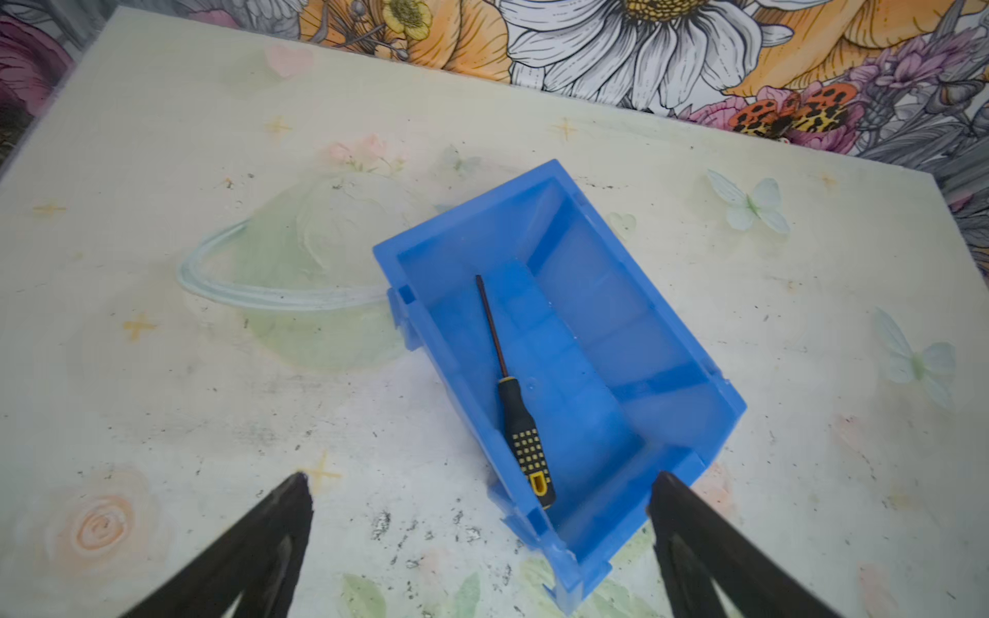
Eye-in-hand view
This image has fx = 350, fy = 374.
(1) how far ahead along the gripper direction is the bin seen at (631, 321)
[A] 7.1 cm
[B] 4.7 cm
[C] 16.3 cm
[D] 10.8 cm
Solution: C
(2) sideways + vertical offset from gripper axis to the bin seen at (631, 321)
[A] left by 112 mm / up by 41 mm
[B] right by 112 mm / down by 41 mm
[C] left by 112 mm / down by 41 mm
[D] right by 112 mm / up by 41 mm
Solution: B
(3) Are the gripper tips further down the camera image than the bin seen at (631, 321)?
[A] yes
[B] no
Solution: A
